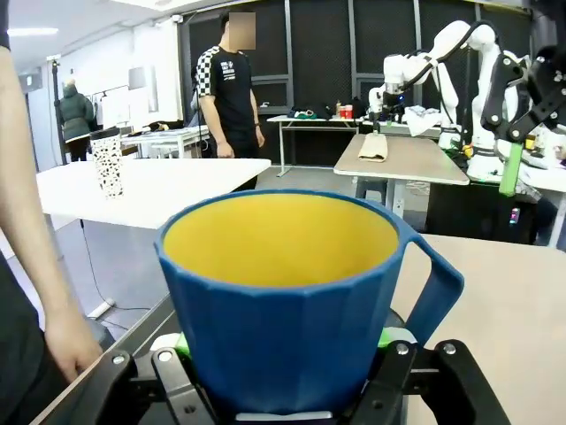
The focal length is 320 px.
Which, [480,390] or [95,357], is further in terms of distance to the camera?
[95,357]

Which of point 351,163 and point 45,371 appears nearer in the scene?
point 45,371

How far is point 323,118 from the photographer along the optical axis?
3.644 meters

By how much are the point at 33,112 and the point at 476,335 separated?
20.630ft

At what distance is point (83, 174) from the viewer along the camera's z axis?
1086 mm

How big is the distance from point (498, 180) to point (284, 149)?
3.380m

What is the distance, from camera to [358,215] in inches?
4.60

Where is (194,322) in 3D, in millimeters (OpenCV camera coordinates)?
(-22, 27, 77)

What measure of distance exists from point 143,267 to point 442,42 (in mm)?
2209

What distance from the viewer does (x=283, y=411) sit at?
8.2 cm

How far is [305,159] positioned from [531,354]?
4.229m

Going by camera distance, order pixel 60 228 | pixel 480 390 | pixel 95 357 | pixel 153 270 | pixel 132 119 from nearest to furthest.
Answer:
pixel 480 390
pixel 95 357
pixel 153 270
pixel 60 228
pixel 132 119

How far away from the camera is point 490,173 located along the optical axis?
4.133 feet

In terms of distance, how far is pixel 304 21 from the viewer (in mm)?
3862

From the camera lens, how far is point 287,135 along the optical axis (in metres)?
4.273

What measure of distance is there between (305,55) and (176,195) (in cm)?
398.1

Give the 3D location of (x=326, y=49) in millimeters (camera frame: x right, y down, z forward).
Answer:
(607, -2306, 3941)

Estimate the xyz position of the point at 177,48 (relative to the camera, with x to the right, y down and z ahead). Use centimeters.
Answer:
(-171.2, -276.3, 452.7)

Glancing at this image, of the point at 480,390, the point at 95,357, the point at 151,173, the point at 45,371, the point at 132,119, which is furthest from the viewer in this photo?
the point at 132,119

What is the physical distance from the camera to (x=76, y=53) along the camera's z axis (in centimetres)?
473.1

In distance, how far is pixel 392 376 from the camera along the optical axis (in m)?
0.083

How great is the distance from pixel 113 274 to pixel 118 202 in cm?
151.3
